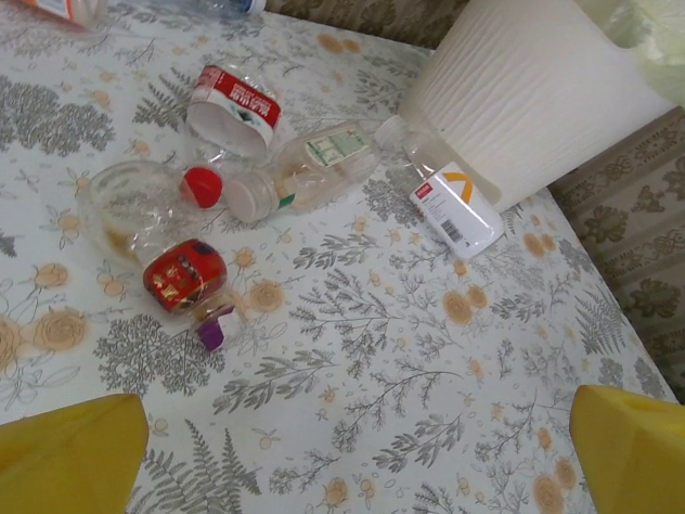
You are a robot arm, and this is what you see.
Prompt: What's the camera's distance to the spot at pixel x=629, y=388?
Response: That's 0.558 m.

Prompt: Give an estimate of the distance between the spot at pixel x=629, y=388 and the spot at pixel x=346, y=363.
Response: Roughly 0.435 m in a straight line.

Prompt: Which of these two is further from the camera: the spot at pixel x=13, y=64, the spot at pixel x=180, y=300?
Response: The spot at pixel x=13, y=64 lies farther out.

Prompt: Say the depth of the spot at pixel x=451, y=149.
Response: About 0.502 m.

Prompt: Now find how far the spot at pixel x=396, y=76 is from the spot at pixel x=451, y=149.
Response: roughly 0.206 m

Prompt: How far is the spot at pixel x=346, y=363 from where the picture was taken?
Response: Depth: 0.368 m.

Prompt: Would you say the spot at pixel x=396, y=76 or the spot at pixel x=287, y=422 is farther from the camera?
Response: The spot at pixel x=396, y=76 is more distant.

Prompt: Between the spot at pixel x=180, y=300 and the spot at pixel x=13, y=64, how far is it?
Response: Just about 0.256 m.

